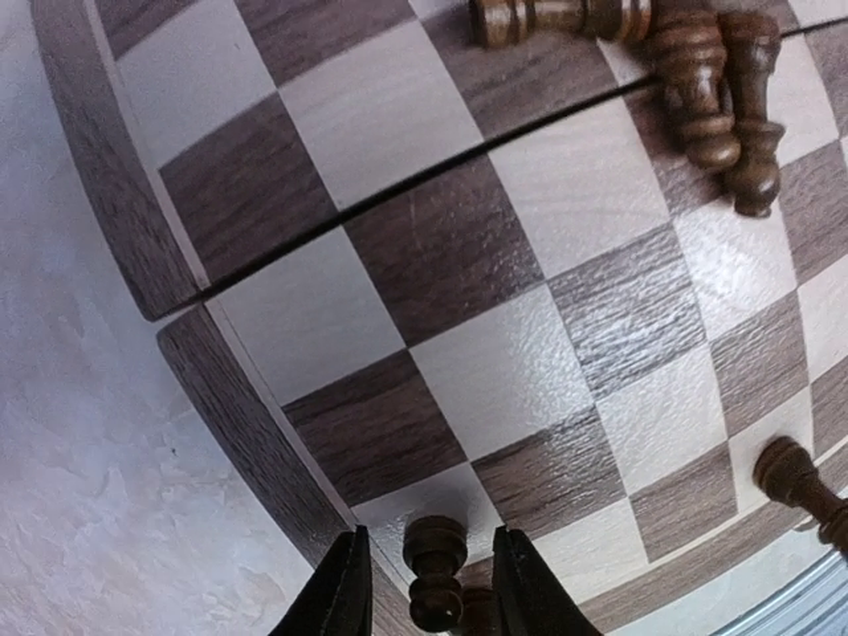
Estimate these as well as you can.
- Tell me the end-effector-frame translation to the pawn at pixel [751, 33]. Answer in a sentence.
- The hand-frame displacement from the fingertips to the pawn at pixel [751, 33] is 6 cm right, 11 cm up and 2 cm forward.
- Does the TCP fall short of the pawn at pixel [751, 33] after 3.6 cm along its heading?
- nope
